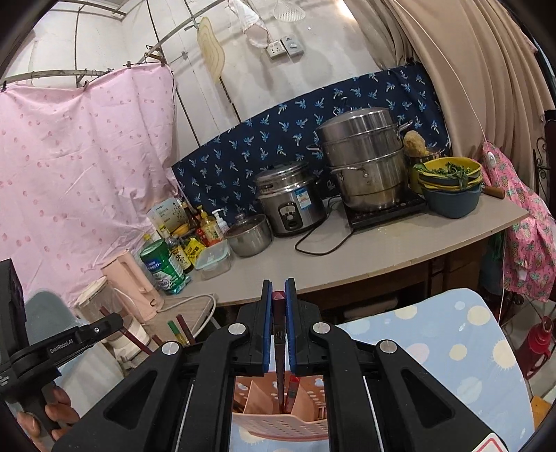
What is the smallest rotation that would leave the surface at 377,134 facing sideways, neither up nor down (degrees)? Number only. 0
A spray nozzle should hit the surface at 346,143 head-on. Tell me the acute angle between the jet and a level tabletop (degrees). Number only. 4
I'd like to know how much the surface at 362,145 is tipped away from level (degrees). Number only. 86
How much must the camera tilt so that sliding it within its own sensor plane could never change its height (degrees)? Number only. 68
